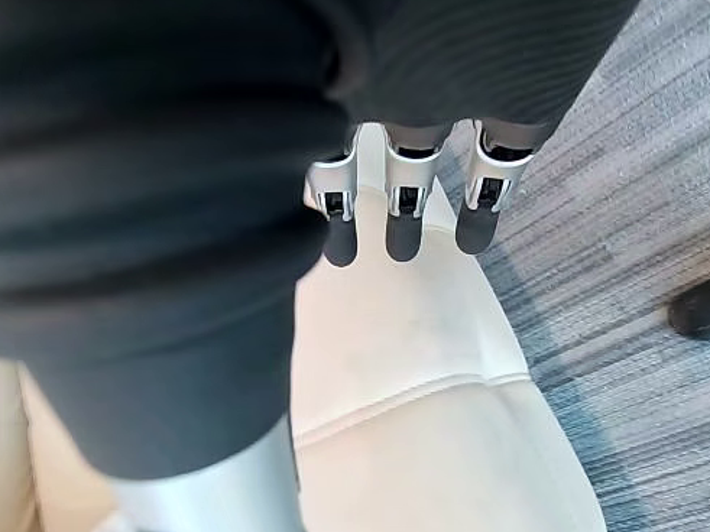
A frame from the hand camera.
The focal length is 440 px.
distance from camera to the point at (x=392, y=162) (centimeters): 15
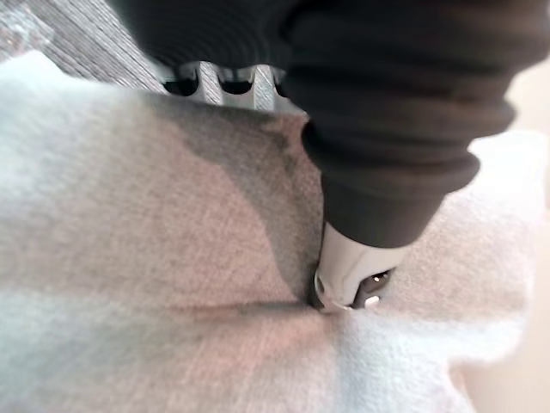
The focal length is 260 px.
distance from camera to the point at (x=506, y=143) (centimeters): 13
